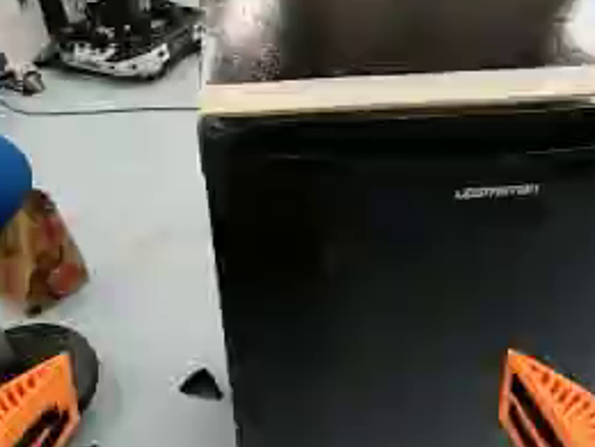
which farther the point at 195,53 vs the point at 127,370 = point at 195,53
which farther the point at 534,294 vs the point at 106,390 = point at 106,390
which farther the point at 195,255 vs the point at 445,37 = point at 195,255
the point at 502,361 depth estimate (centimetres) = 60.5
the point at 534,294 to the point at 195,53 dist (centimetres) = 231.9
real distance the point at 106,390 to the point at 445,37 (centimetres) = 98.5
